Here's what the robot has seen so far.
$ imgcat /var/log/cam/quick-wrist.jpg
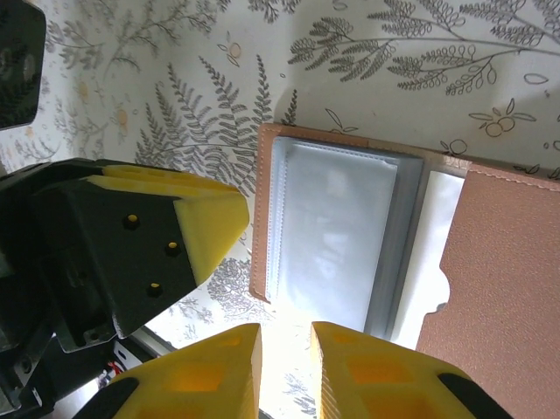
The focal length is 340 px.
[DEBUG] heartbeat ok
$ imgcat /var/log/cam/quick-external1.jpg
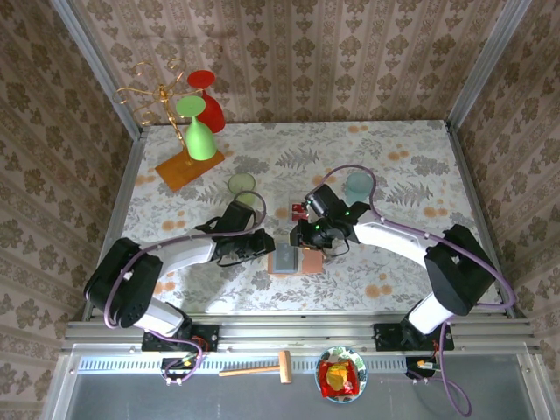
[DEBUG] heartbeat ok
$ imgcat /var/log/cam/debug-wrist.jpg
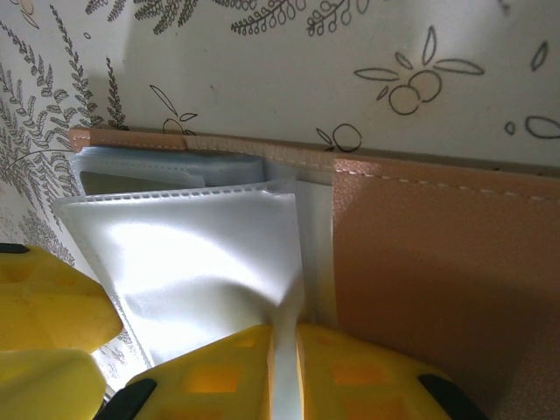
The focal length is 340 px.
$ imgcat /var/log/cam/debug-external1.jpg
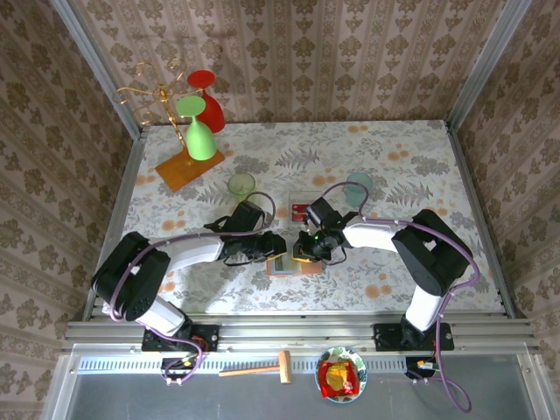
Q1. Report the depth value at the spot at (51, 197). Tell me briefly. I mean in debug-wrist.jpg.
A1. It's 168mm away.

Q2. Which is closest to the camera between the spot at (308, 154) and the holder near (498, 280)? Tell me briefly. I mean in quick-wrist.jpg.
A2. The holder near (498, 280) is closer to the camera.

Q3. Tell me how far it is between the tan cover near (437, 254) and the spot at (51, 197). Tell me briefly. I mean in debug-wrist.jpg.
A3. Somewhere around 179mm.

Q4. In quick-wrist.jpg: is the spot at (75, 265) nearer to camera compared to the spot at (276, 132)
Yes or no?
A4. yes

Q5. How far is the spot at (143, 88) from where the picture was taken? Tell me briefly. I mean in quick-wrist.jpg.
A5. The spot at (143, 88) sits about 233mm away.

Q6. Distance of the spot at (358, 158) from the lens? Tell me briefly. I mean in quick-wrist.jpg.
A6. Somewhere near 139mm.

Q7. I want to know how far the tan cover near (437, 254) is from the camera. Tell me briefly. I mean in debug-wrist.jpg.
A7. It's about 61mm away.

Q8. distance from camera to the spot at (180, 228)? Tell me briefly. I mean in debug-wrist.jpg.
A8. 86mm, roughly.

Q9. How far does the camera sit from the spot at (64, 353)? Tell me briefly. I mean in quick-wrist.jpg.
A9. Looks like 341mm.

